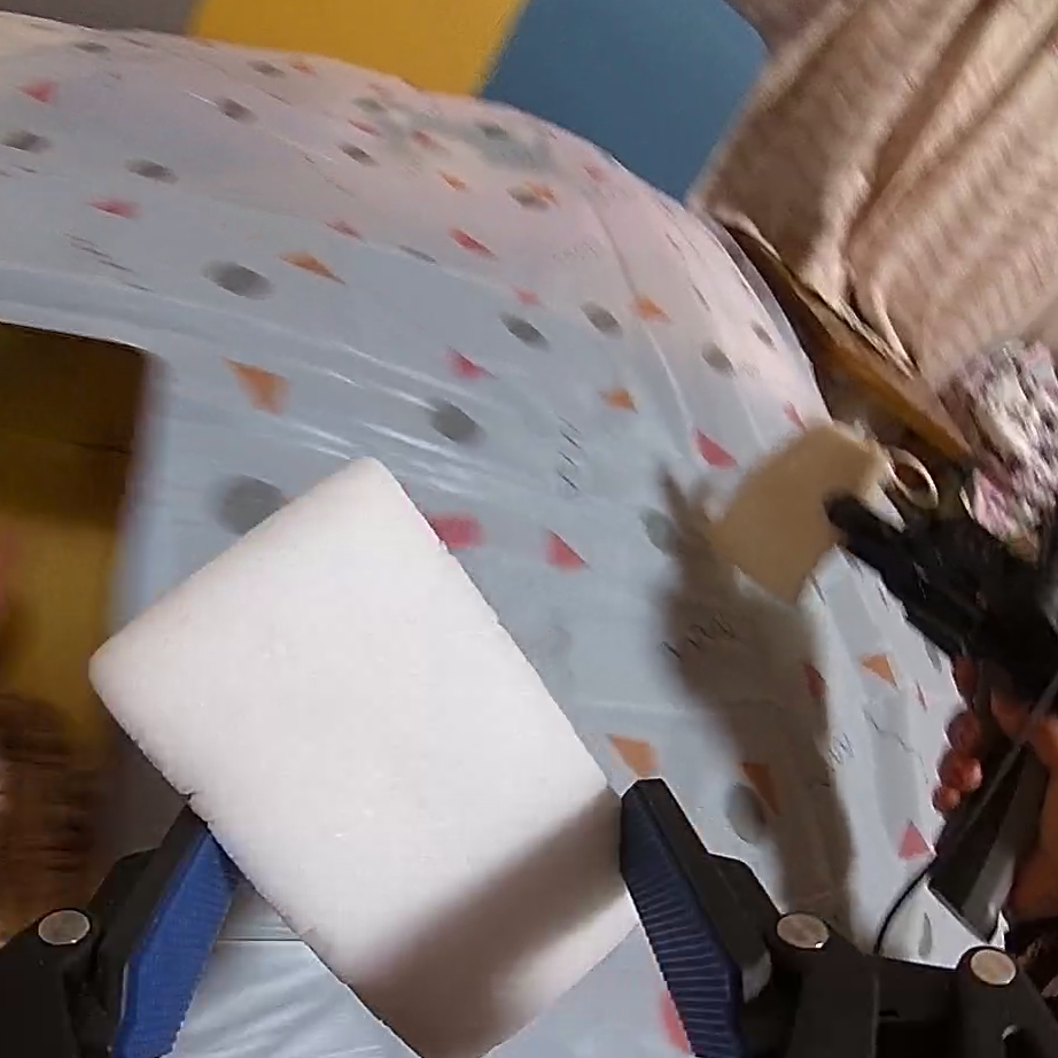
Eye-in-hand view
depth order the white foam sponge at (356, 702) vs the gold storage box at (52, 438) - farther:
The gold storage box.
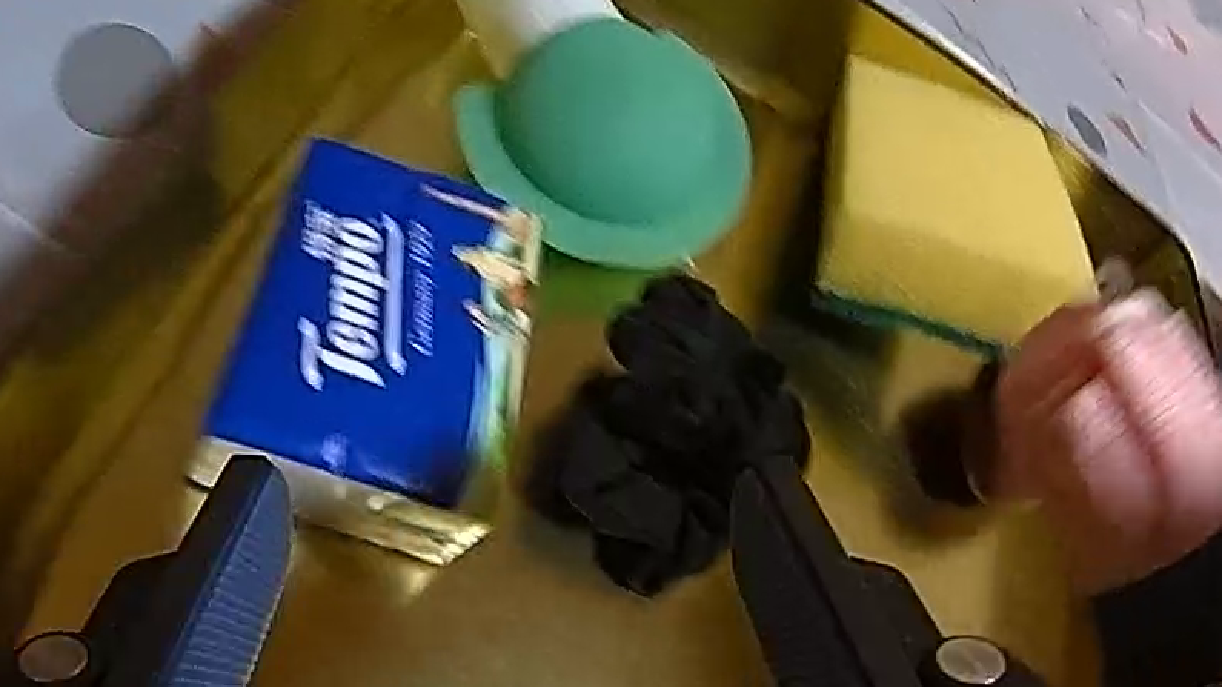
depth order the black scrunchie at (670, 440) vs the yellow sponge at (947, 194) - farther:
The yellow sponge.
